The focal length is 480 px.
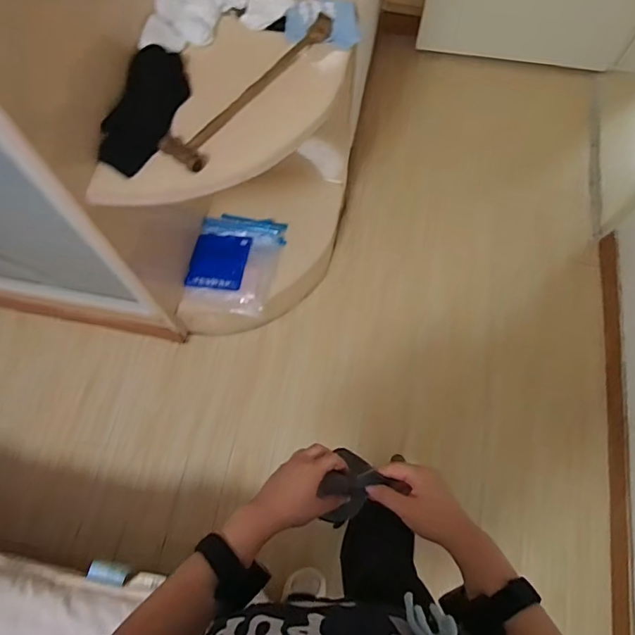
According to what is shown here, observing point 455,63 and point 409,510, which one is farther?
point 455,63

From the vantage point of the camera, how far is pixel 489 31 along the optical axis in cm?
188.1

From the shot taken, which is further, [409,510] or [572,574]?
[572,574]

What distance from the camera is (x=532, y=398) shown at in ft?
4.784

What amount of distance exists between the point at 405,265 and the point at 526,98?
3.429ft

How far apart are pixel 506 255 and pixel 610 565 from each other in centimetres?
99.1

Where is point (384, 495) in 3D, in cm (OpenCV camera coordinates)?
(7.1, 19.0, 51.0)

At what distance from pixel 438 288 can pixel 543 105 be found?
1071 millimetres

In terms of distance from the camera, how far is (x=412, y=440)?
1458 mm

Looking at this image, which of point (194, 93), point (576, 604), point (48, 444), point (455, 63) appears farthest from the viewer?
point (455, 63)

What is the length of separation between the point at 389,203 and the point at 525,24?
3.015ft

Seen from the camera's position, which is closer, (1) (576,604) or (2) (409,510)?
(2) (409,510)

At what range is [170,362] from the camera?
1573 mm

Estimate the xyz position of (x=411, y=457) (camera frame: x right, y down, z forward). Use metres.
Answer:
(0.284, 0.424, 1.438)

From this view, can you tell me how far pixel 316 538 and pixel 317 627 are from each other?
1119 millimetres

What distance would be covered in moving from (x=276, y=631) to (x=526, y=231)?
169.5 centimetres

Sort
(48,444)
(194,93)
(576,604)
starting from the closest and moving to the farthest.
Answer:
(194,93), (576,604), (48,444)

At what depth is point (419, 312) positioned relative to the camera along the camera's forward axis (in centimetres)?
156.9

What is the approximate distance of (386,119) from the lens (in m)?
2.025

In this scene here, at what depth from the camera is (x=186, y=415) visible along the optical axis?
1.499 meters

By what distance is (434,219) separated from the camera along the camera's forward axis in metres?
1.689

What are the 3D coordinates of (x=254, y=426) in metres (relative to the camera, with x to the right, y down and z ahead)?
(-0.194, 0.337, 1.465)

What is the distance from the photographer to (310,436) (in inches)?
57.48
